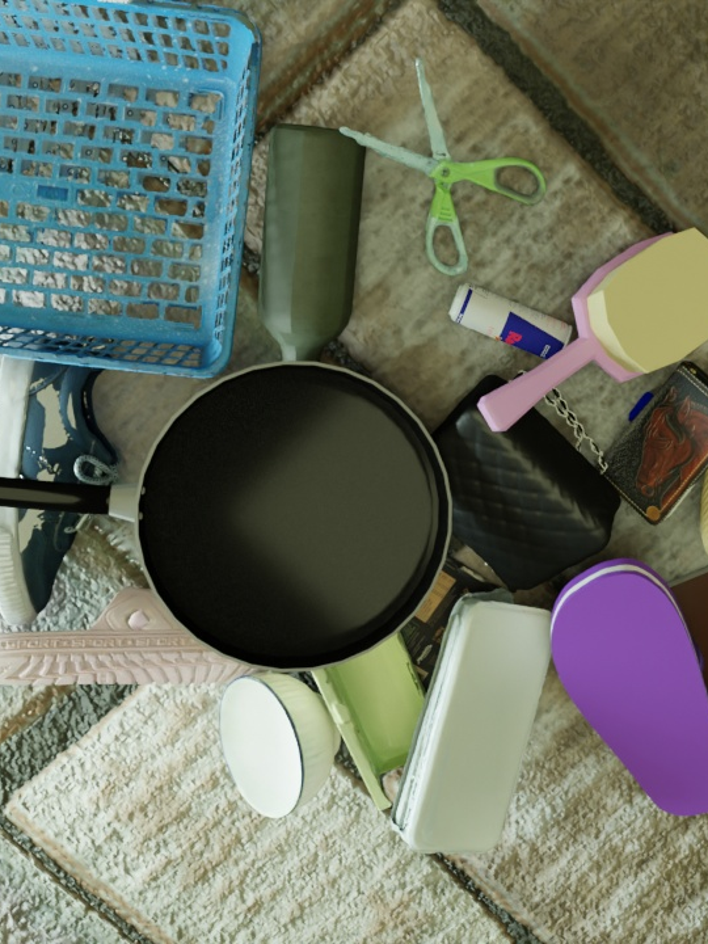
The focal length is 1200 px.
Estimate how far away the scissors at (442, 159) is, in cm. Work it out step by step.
Edge pixels: (339, 128), (469, 265)
Physical size across the view ≈ 14.1 cm
Apparent size = √((469 − 339)² + (265 − 128)²) = 189 px
Distance from the camera = focal length × physical size ÷ apparent size = 1200 × 14.1 ÷ 189 = 89.5 cm
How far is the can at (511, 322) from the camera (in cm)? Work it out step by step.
Edge pixels: (452, 299), (565, 345)
Physical size across the view ≈ 9.6 cm
Apparent size = √((565 − 452)² + (345 − 299)²) = 122 px
Distance from the camera = focal length × physical size ÷ apparent size = 1200 × 9.6 ÷ 122 = 94.4 cm
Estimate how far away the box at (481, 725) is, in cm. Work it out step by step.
Edge pixels: (513, 603), (437, 853)
Physical size across the view ≈ 20.6 cm
Apparent size = √((513 − 437)² + (853 − 603)²) = 261 px
Distance from the camera = focal length × physical size ÷ apparent size = 1200 × 20.6 ÷ 261 = 94.7 cm
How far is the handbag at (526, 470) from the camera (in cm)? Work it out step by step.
Edge pixels: (449, 412), (593, 557)
Physical size across the view ≈ 16.4 cm
Apparent size = √((593 − 449)² + (557 − 412)²) = 204 px
Distance from the camera = focal length × physical size ÷ apparent size = 1200 × 16.4 ÷ 204 = 96.5 cm
